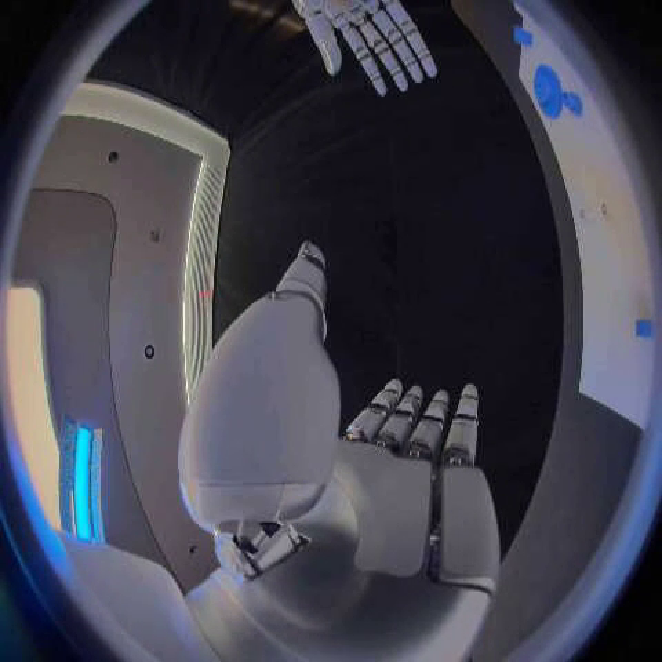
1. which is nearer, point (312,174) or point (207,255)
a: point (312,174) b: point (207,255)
a
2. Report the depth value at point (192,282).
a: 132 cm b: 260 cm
a
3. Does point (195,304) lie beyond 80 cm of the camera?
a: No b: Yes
b
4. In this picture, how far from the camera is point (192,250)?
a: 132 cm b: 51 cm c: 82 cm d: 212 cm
a
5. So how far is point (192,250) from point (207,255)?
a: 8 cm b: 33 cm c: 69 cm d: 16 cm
d
